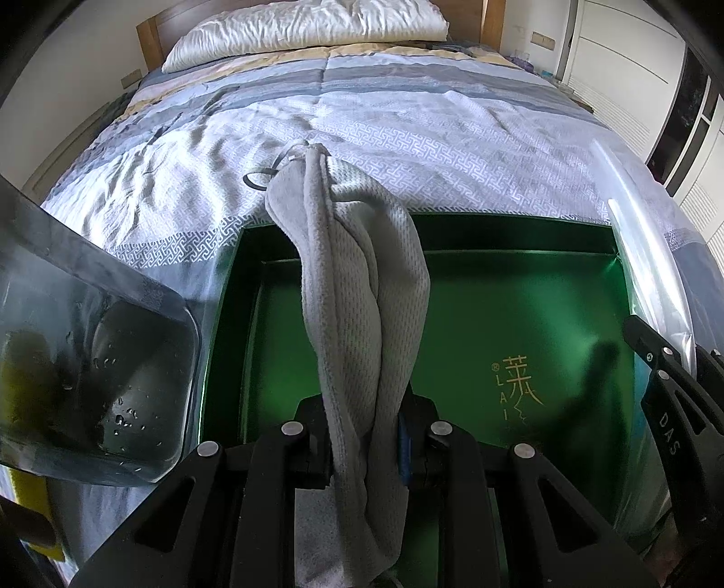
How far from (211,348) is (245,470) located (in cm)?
6.3

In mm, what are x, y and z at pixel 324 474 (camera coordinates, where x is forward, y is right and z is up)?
(67, -10, -45)

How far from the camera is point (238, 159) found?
0.224 meters

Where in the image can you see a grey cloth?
(362,289)

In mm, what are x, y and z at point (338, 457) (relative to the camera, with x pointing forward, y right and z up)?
(75, -7, -44)

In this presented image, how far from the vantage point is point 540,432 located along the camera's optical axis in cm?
11.1

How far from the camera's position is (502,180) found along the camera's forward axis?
197 millimetres

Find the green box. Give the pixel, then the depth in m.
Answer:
(521, 317), 0.140 m

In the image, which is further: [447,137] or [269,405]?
[447,137]

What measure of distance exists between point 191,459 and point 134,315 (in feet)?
0.259

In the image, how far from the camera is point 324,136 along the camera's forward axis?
9.55 inches

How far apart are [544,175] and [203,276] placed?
30.5cm

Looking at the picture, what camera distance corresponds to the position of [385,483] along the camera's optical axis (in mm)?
83

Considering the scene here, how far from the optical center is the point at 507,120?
277mm

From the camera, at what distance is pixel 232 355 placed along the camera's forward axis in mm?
125

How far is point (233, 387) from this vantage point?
0.121 meters

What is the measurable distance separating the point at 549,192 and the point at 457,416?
8.35 inches

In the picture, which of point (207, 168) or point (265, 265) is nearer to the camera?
point (265, 265)

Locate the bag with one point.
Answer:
(651, 281)

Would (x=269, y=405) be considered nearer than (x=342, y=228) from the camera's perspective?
No
